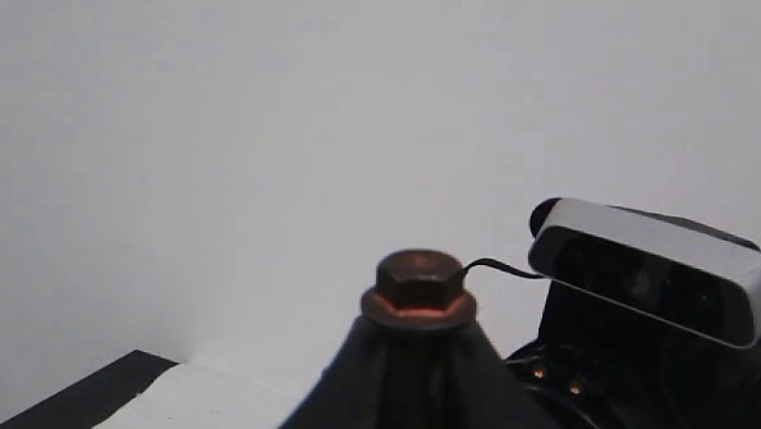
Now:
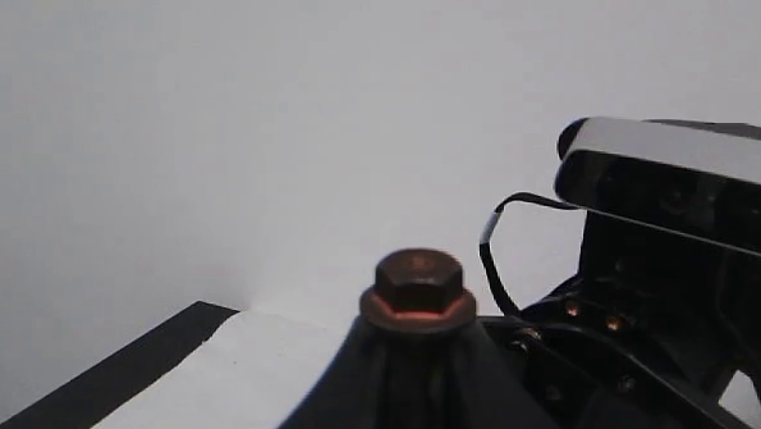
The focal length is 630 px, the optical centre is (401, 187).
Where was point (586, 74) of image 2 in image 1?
[538, 154]
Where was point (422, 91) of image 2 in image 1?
[383, 157]
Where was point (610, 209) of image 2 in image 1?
moved
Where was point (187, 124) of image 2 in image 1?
[145, 170]
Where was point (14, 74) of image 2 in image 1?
out of view
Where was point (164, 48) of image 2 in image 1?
[130, 94]
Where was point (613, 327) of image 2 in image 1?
moved
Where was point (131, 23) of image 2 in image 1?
[98, 67]
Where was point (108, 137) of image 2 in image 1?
[60, 177]
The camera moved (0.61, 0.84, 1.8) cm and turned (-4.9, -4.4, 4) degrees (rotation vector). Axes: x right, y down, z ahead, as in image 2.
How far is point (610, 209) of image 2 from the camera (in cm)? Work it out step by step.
In image 1: it moved, so can't triangulate
Estimated depth ≈ 18.7 cm
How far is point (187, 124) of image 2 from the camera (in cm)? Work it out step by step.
In image 1: (145, 170)
Lens distortion: small
With the camera's turn undone = (145, 170) rotated by (4.9, 4.4, -4) degrees = (196, 133)
Parallax in x = 196 - 187 = 9 px, too small to triangulate
Estimated depth ≈ 76.4 cm
